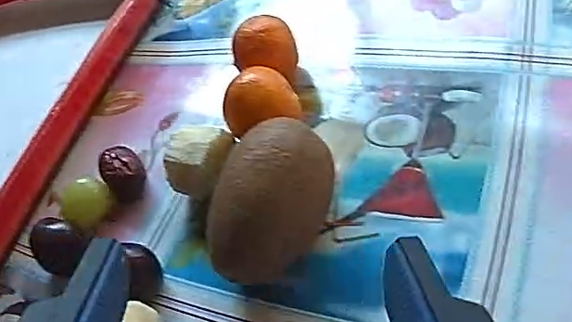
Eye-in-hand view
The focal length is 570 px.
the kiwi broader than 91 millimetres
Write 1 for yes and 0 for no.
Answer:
0
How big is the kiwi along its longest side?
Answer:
61 millimetres.
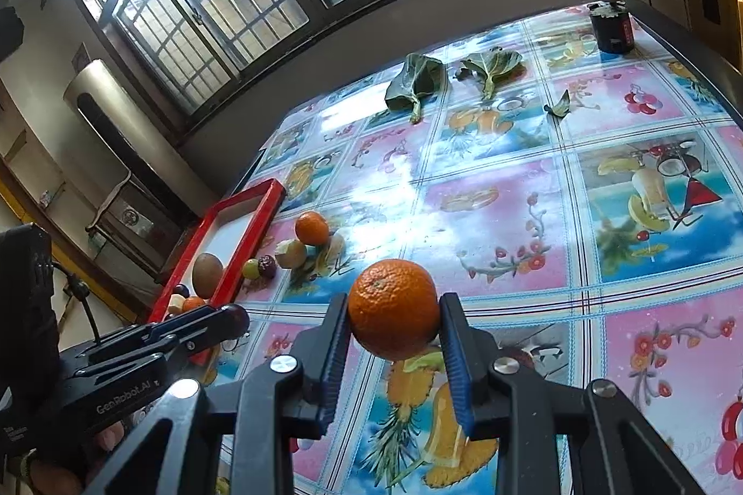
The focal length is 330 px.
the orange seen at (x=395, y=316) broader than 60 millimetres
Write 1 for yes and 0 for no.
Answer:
0
